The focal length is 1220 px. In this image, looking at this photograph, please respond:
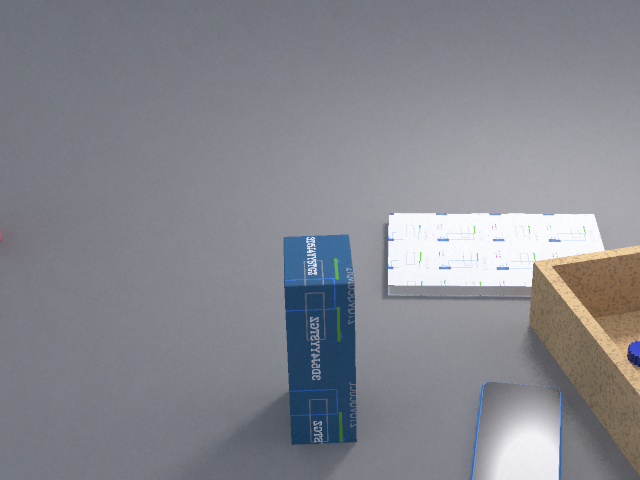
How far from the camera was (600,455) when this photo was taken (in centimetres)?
108.8

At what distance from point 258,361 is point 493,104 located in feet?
2.330

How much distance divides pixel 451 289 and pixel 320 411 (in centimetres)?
28.7

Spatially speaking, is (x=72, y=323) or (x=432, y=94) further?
(x=432, y=94)

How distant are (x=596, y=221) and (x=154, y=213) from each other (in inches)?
21.16

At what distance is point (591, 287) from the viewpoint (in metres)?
1.255

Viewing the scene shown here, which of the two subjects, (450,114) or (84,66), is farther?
(84,66)

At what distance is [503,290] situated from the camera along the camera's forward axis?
1.320m

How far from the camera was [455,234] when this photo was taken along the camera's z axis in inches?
55.78

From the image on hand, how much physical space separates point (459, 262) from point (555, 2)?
0.960m

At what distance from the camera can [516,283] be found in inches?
51.93

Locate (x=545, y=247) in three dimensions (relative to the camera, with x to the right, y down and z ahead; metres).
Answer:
(0.255, 0.008, 1.385)

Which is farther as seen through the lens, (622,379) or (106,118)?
(106,118)

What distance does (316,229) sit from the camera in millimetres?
1464

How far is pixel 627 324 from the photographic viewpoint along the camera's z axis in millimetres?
1264

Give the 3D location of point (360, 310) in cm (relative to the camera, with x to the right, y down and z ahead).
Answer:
(4.3, 7.5, 130.6)

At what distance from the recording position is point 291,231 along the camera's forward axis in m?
1.461
